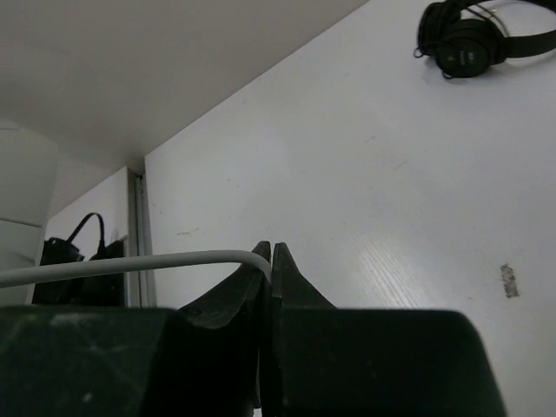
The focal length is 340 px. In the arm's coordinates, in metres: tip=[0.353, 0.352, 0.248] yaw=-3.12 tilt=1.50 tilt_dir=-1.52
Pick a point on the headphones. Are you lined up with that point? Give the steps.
Headphones: at (464, 45)
Where the gripper would land if lowered straight down: (384, 356)
Gap right in the picture ≈ 0.163 m
Gap up in the picture ≈ 0.324 m
Picture right, in the arm's axes = (cos(yaw), sin(yaw)) = (cos(-3.12), sin(-3.12)) = (-1.000, -0.022)
Picture up, in the arm's axes = (-sin(yaw), cos(yaw)) = (0.022, -1.000)
Move = gap right · picture right + gap up · picture up = 0.163 · (-1.000, -0.022) + 0.324 · (0.022, -1.000) = (-0.156, -0.328) m
New position = tip + move = (0.353, 0.352) + (-0.156, -0.328) = (0.197, 0.024) m
Distance to move = √((-0.156)² + (-0.328)²) = 0.363 m
Lined up (within 0.02 m)? 0.363 ≥ 0.02, so no
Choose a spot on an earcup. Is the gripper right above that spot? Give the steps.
Earcup: at (439, 16)
Where the gripper would land if lowered straight down: (384, 356)
Gap right in the picture ≈ 0.150 m
Gap up in the picture ≈ 0.380 m
Picture right, in the arm's axes = (cos(yaw), sin(yaw)) = (cos(-3.12), sin(-3.12)) = (-1.000, -0.022)
Picture up, in the arm's axes = (-sin(yaw), cos(yaw)) = (0.022, -1.000)
Move = gap right · picture right + gap up · picture up = 0.150 · (-1.000, -0.022) + 0.380 · (0.022, -1.000) = (-0.142, -0.383) m
New position = tip + move = (0.353, 0.352) + (-0.142, -0.383) = (0.211, -0.031) m
Distance to move = √((-0.142)² + (-0.383)²) = 0.408 m
Lined up (within 0.02 m)? 0.408 ≥ 0.02, so no
